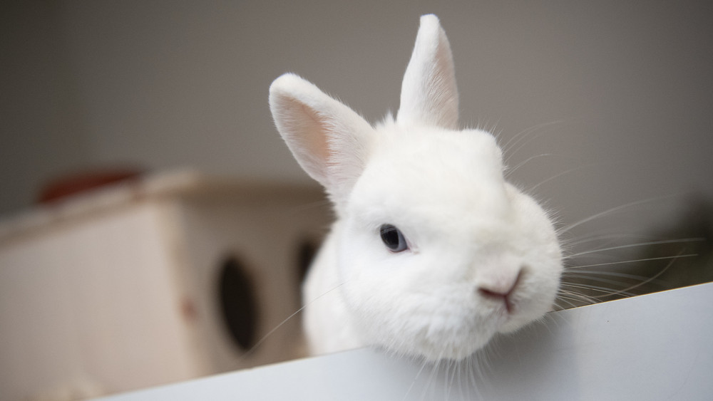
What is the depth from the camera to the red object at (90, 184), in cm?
93.7
